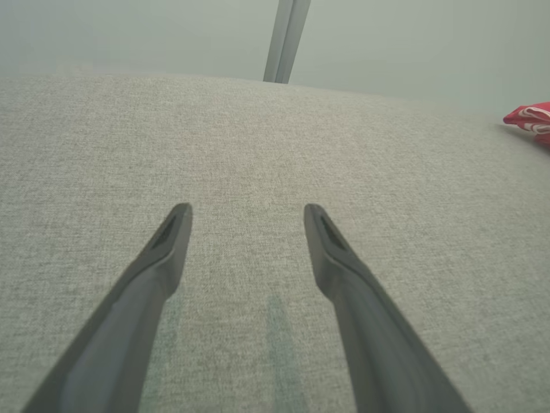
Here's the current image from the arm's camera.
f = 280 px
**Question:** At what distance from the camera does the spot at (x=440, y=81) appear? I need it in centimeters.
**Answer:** It's 83.7 centimeters away.

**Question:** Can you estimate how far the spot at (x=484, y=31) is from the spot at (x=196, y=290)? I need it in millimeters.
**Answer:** Straight line: 992 millimeters.

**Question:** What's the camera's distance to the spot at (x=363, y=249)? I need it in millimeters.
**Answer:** 170 millimeters, roughly.

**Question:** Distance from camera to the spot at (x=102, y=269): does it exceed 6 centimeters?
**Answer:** Yep.

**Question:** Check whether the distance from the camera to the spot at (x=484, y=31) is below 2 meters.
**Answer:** Yep.

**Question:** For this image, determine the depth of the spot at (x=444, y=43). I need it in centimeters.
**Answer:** 74.6 centimeters.

